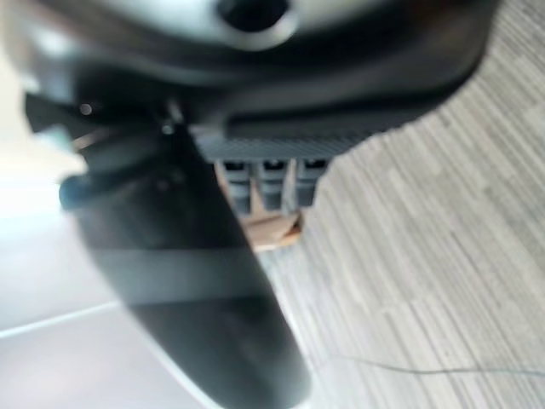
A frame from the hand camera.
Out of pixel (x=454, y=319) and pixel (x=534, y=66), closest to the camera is pixel (x=534, y=66).
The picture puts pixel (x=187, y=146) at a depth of 0.064 meters.
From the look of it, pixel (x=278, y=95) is 0.061 meters from the camera.
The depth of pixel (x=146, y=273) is 0.061 meters.
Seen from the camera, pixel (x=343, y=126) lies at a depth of 0.070 meters.
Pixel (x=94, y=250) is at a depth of 0.060 meters.
